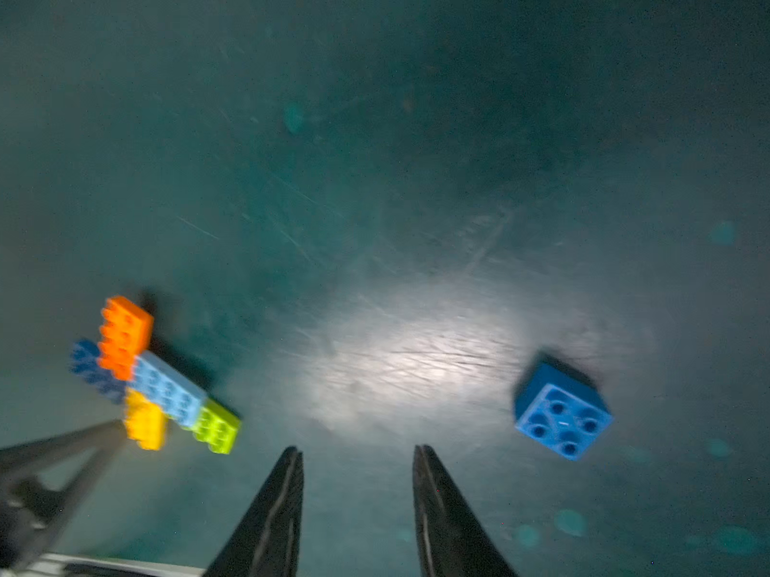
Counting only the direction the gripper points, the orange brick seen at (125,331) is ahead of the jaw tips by 15.4 cm.
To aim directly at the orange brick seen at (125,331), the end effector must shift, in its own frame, down.
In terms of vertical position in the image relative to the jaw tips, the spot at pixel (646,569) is further down.
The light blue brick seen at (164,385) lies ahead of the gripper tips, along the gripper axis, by 13.6 cm.
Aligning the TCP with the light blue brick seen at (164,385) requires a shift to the left.
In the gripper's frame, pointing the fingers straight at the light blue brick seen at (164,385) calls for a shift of 14.7 cm left and 9.6 cm down.
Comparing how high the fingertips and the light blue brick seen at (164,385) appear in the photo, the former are lower.
